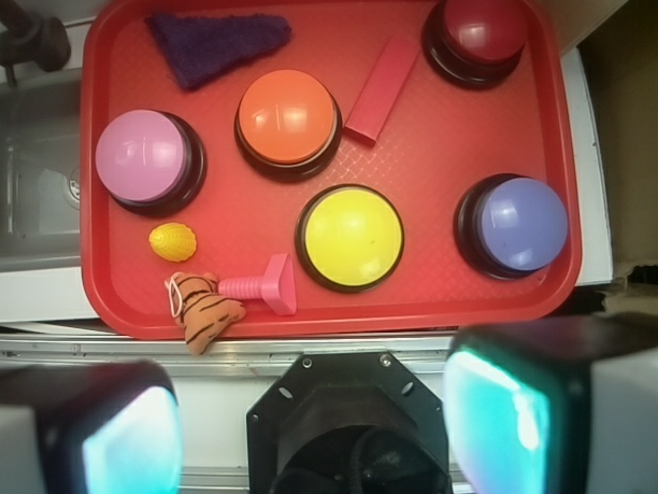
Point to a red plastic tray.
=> (x=97, y=186)
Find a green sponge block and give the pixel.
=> Green sponge block not found
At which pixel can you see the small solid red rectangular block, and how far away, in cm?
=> (x=381, y=89), 29.8 cm
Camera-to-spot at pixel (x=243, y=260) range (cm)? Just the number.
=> 29.3
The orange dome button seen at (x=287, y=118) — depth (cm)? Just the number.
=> 27.5
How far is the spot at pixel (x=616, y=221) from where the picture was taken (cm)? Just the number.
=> 31.5
